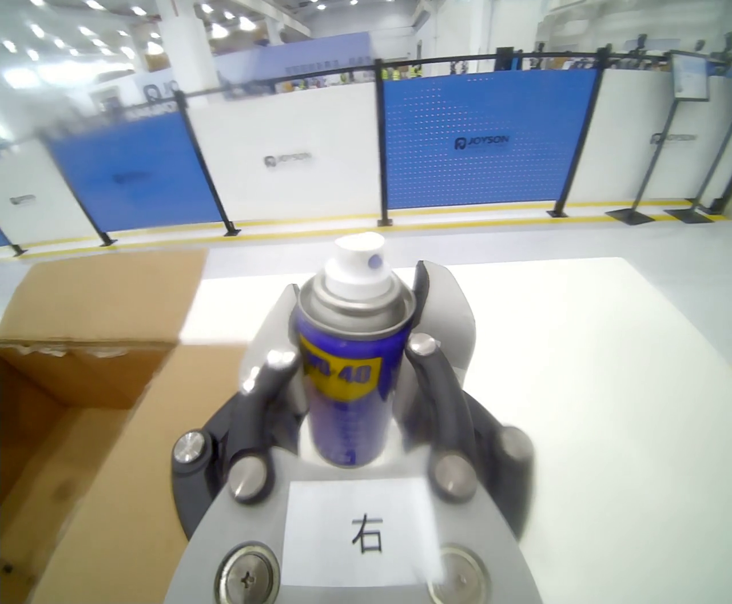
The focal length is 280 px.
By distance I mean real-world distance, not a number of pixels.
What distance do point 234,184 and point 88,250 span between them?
1856mm

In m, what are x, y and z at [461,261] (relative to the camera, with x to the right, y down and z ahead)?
(0.732, -0.230, 1.961)

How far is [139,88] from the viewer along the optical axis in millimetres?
2124

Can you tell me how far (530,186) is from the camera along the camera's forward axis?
223.3 cm

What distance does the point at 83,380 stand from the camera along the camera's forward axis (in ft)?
1.101

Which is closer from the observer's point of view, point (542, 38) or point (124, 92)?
point (542, 38)

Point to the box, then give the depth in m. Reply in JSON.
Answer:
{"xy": [104, 298], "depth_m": 0.311}

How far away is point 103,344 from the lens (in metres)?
0.284

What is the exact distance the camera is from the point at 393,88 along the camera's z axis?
1.869 metres

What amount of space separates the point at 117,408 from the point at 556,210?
9.833 feet

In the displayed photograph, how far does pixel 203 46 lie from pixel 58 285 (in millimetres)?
2559

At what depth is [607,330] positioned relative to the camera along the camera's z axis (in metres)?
0.420

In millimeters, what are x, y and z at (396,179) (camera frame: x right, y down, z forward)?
(309, -951, 2292)

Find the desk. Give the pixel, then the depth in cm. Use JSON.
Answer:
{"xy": [600, 344], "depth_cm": 40.4}

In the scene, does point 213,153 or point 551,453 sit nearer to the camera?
point 551,453

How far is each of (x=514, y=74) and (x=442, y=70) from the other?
0.483m

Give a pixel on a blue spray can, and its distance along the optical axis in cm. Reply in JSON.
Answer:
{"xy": [355, 367], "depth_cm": 9.4}

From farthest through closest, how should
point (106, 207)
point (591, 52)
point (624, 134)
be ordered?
point (106, 207) → point (624, 134) → point (591, 52)

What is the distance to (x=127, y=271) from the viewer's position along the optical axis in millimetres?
325

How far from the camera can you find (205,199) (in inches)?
99.36
